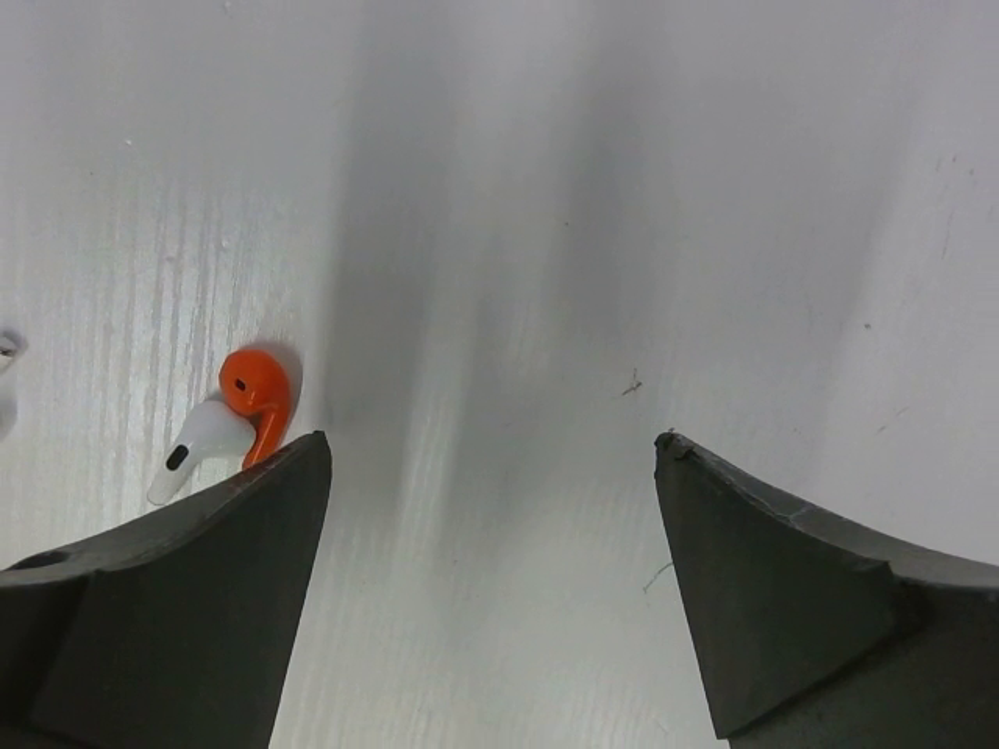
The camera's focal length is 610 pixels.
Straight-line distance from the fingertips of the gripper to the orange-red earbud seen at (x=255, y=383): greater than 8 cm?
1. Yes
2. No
2
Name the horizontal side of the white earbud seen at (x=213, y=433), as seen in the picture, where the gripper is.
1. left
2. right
2
